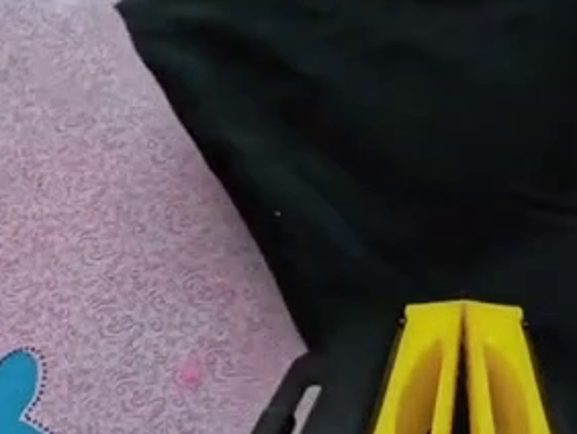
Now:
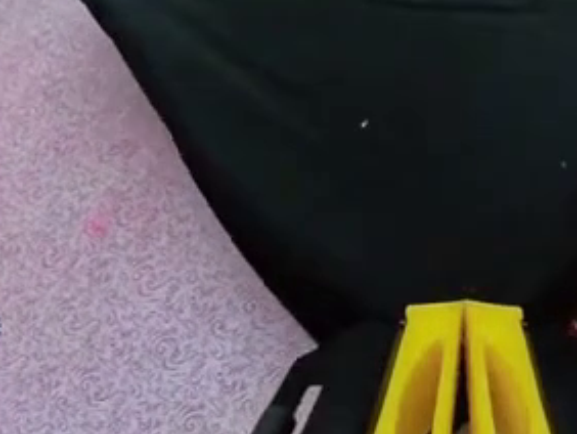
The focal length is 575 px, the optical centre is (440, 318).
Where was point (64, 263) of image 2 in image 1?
[149, 410]
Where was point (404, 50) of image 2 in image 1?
[552, 264]
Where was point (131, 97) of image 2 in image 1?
[227, 235]
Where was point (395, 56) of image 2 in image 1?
[544, 270]
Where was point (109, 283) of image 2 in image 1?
out of view
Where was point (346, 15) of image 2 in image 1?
[497, 217]
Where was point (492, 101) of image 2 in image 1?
out of view
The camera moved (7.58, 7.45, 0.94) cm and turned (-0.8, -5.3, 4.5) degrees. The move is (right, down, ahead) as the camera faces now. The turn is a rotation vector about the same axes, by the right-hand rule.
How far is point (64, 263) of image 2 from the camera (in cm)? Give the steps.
Match in image 1: (149, 410)
Lens distortion: too large to triangulate
Estimated depth ≈ 24.4 cm
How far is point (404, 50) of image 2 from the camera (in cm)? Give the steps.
Match in image 1: (552, 264)
Lens distortion: too large to triangulate
Estimated depth ≈ 20.7 cm
